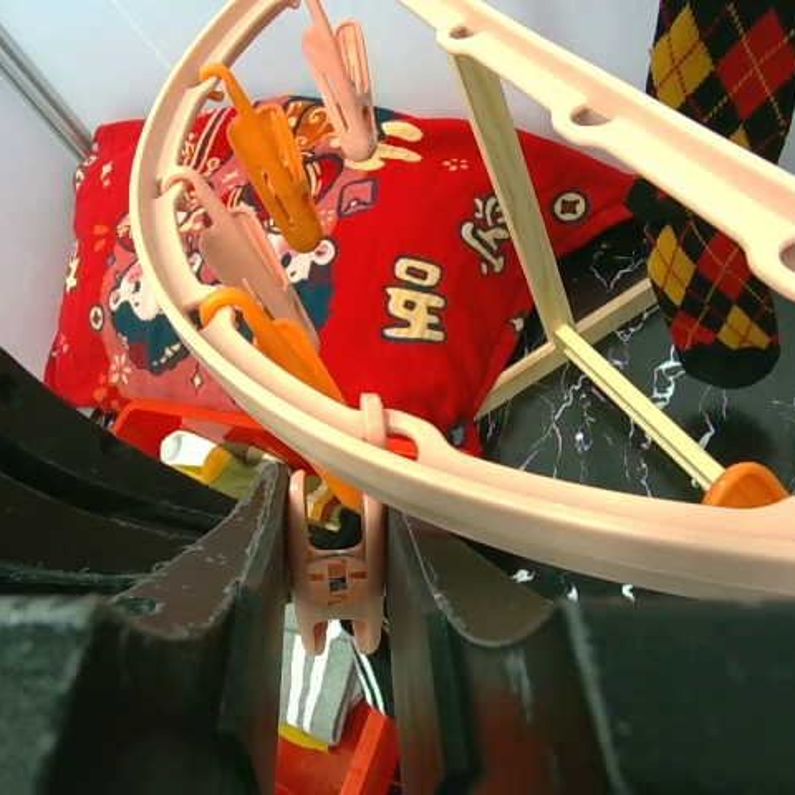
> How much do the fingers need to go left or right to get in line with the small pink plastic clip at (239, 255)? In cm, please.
2.8 cm left
